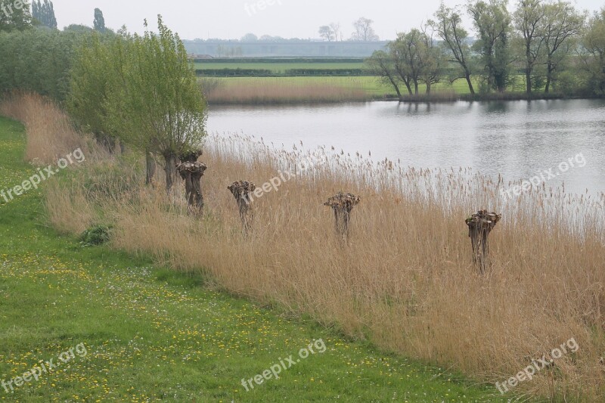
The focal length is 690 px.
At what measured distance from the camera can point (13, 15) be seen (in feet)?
150

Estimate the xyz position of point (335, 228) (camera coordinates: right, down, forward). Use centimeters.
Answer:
(59, 48, 1223)

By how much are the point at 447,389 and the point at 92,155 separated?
1701 centimetres

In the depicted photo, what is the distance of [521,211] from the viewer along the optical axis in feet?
43.6

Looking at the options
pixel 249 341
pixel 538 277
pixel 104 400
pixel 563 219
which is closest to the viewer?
pixel 104 400

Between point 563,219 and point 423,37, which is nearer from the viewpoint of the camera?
point 563,219

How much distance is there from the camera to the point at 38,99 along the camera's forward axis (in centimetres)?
3297

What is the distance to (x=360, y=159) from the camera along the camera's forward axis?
84.3ft

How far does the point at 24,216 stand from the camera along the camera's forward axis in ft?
50.3

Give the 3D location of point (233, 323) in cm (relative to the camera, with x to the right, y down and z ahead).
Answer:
(-94, 167, 935)

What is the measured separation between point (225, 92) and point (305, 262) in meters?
47.4

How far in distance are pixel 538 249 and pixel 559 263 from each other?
712 mm

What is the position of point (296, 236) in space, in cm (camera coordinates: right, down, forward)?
(-10, 63, 1248)

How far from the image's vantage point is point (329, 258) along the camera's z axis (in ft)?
36.1

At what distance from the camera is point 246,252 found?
1152 cm

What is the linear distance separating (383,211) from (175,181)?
630 centimetres

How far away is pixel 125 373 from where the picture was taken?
7.47 meters

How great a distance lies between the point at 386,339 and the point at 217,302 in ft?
9.54

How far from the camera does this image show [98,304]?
984 centimetres

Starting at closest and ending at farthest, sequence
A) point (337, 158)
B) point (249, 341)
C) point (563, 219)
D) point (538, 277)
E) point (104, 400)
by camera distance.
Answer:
point (104, 400), point (249, 341), point (538, 277), point (563, 219), point (337, 158)

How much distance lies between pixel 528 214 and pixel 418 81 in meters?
57.5

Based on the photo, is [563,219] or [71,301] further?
[563,219]

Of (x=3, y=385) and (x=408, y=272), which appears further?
(x=408, y=272)
